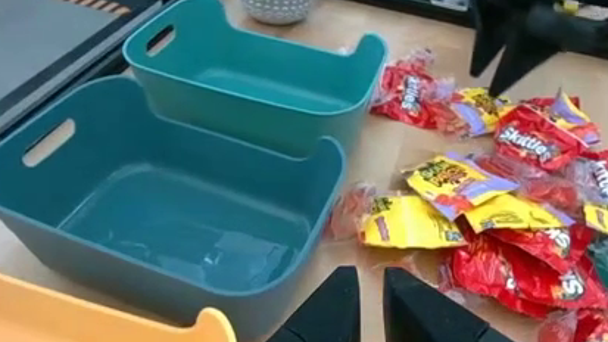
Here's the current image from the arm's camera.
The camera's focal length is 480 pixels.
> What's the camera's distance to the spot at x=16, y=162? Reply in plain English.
Somewhere near 12.5 inches.
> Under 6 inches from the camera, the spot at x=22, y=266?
no
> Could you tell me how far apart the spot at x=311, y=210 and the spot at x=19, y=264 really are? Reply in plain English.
Approximately 8.1 inches.
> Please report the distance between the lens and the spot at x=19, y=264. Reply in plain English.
13.2 inches or so.
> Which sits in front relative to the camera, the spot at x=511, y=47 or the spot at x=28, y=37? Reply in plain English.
The spot at x=511, y=47 is closer to the camera.
